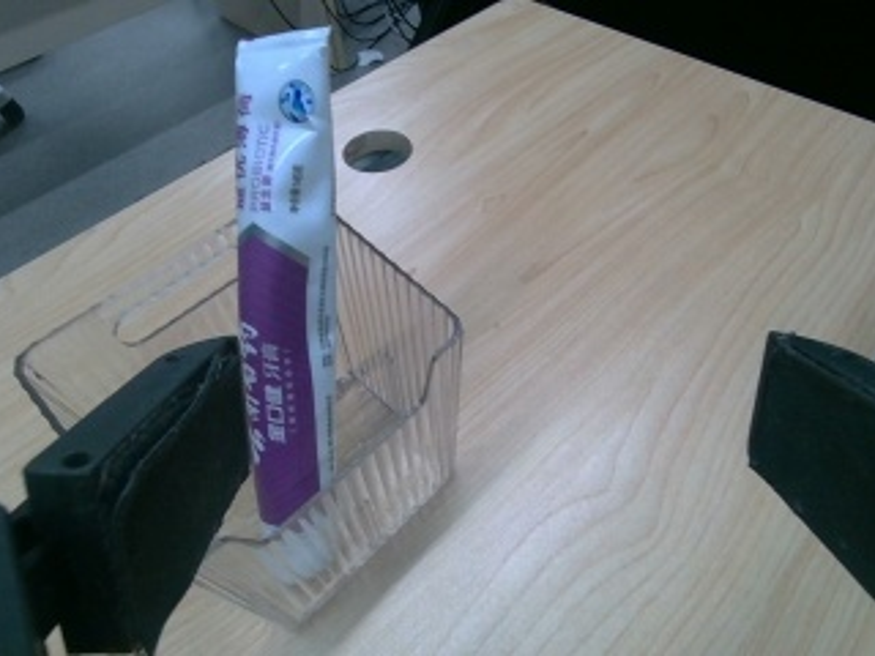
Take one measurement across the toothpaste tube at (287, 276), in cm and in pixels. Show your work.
Actual size ≈ 3.3 cm
Opposite edges: (238, 278), (334, 276)
Size in pixels = √((334 - 238)² + (278 - 276)²) = 96 px
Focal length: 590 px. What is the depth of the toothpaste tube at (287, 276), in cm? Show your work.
Distance from the camera = focal length × actual size / size in pixels = 590 × 3.3 / 96 = 20.3 cm
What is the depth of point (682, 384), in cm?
29.5
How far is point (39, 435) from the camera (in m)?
0.29
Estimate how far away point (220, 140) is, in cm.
152.1
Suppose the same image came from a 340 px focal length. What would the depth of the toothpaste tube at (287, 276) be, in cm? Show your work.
Distance from the camera = focal length × actual size / size in pixels = 340 × 3.3 / 96 = 11.7 cm
